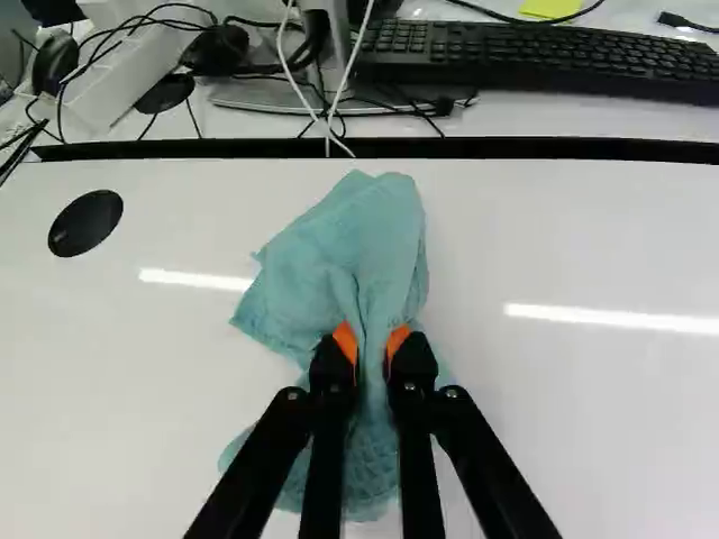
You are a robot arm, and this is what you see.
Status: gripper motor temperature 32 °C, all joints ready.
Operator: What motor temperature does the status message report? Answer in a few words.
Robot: 32 °C
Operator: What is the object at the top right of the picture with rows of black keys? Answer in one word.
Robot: Keyboard
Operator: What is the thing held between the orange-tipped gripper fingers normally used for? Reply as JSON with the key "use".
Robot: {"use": "wiping and cleaning surfaces"}
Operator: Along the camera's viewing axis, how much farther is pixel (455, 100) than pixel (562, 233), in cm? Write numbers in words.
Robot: Five centimetres
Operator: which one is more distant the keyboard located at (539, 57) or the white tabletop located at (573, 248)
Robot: The keyboard
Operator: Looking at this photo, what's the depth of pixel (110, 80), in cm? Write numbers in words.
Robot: Thirty-three centimetres
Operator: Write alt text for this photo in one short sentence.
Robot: A black gripper with orange tips pinches a teal cloth on a shiny white table.
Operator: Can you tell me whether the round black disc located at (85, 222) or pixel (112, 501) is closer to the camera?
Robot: Pixel (112, 501)
